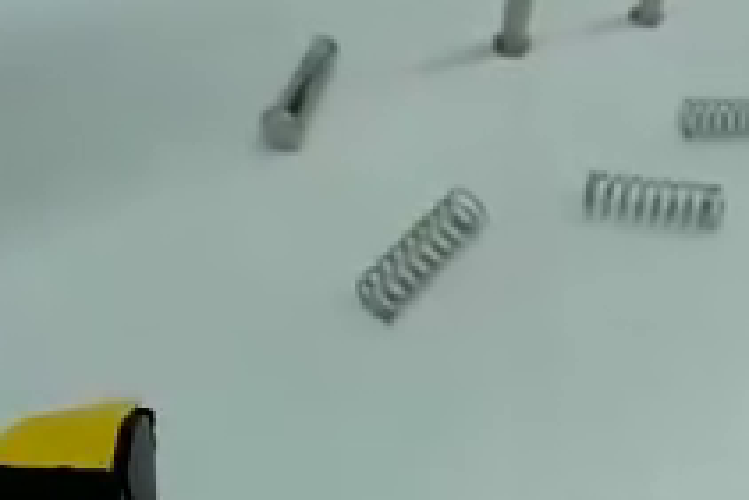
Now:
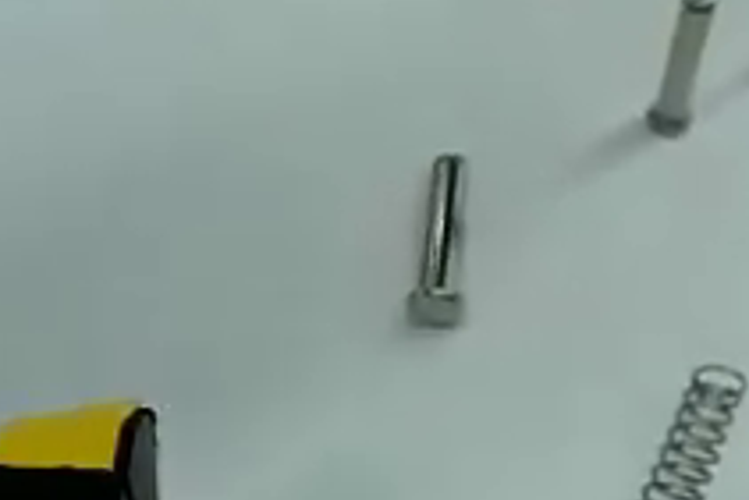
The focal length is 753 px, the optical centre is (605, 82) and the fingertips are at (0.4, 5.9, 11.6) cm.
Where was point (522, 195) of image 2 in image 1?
[375, 79]
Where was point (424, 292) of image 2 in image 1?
[277, 113]
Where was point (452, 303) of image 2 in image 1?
[297, 127]
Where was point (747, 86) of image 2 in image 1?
[592, 33]
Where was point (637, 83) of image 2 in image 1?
[489, 15]
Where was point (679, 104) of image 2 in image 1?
[519, 31]
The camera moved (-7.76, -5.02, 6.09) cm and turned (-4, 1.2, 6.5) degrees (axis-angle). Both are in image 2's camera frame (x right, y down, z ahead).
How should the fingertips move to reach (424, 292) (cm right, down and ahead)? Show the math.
In image 1: (277, 113)
Lens distortion: large, but it has little effect on this depth
Without the rotation = (277, 113) rotated by (4, -1.2, -6.5) degrees = (262, 99)
Parallax in y = 99 − 292 = -193 px
Pixels from centre = 99 − 82 = 17 px
Depth = (focal length × move down − pixels from centre × move ahead) / parallax = (753 × (-5.02) − 17 × 6.09) / (-193) = (-3780.06 − 103.53) / (-193) = -3883.59 / (-193) = 20.1 cm
Right of the camera ≈ -5.1 cm
Down from the camera ≈ 5.9 cm
Offset = (right, down, depth) − fingertips = (-5.1, 5.9, 20.1) − (0.4, 5.9, 11.6) = (-5.5, 0.0, 8.5) cm
Would the fingertips close on that exact spot? no
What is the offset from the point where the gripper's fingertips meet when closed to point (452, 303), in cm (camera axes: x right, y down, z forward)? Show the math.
In image 1: (297, 127)
Lens distortion: large, but it has little effect on this depth
Without the rotation = (297, 127) rotated by (4, -1.2, -6.5) degrees = (284, 110)
Parallax in y = 110 − 303 = -193 px
Pixels from centre = 110 − 82 = 28 px
Depth = (focal length × move down − pixels from centre × move ahead) / parallax = (753 × (-5.02) − 28 × 6.09) / (-193) = (-3780.06 − 170.52) / (-193) = -3950.58 / (-193) = 20.5 cm
Right of the camera ≈ -4.4 cm
Down from the camera ≈ 6.3 cm
Offset = (right, down, depth) − fingertips = (-4.4, 6.3, 20.5) − (0.4, 5.9, 11.6) = (-4.8, 0.4, 8.9) cm
Would the fingertips close on that exact spot? no
